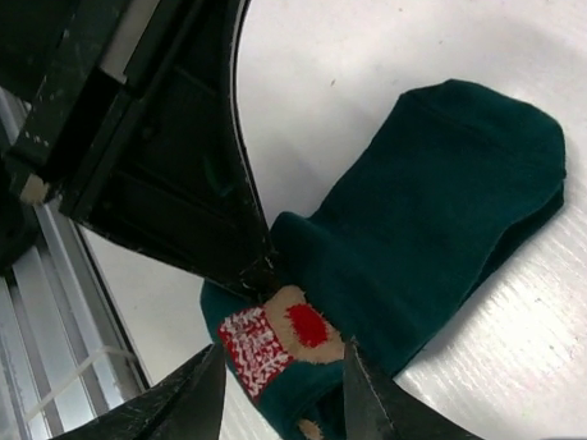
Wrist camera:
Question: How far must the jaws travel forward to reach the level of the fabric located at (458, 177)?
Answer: 9.0 centimeters

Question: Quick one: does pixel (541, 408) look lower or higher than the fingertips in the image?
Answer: lower

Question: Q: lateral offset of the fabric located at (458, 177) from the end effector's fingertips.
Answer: right 7.0 centimeters

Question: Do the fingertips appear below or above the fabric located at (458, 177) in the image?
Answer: below

